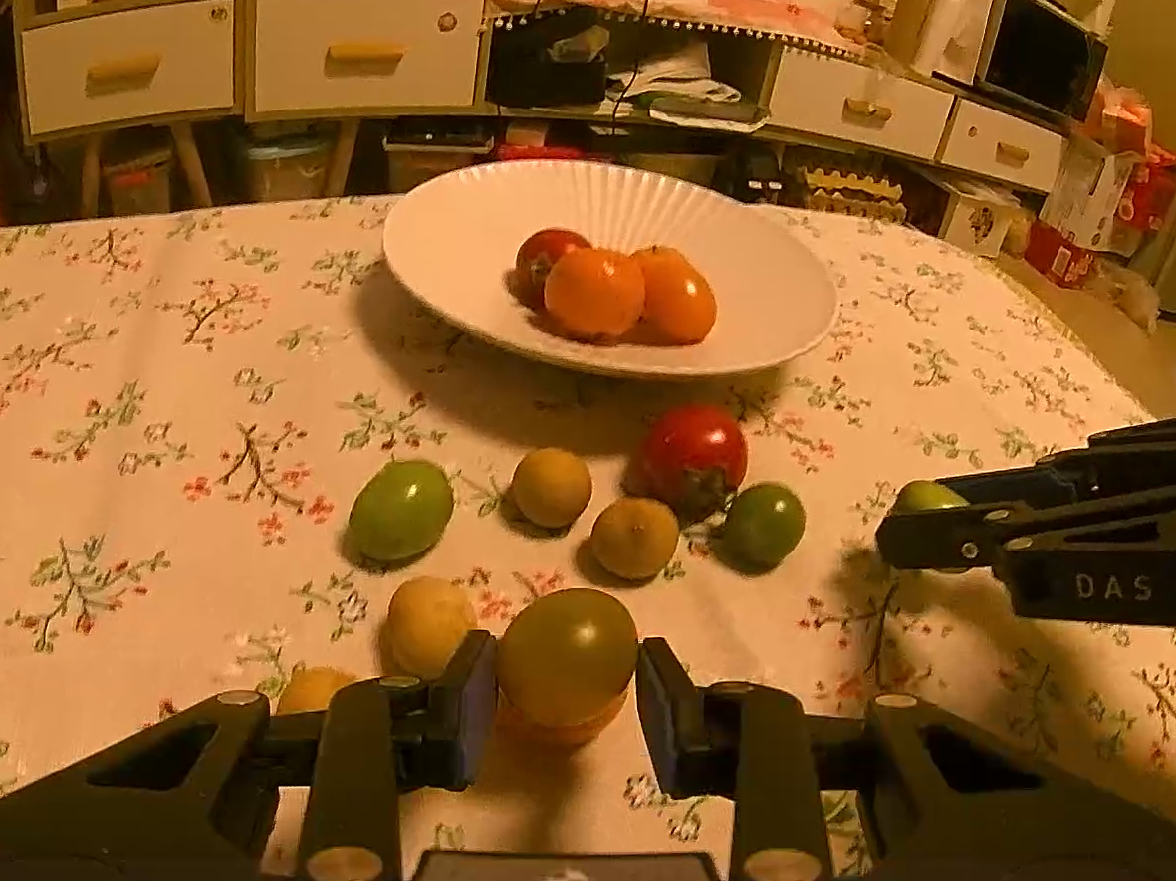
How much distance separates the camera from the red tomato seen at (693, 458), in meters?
Around 0.247 meters.
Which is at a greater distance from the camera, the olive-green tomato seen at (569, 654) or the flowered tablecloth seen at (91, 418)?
Farther: the flowered tablecloth
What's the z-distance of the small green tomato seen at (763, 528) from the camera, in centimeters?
About 23.6 centimeters.
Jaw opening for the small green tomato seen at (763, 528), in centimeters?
Maybe 2.6 centimeters.
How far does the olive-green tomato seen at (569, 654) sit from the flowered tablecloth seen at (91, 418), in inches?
It comes to 9.0 inches.
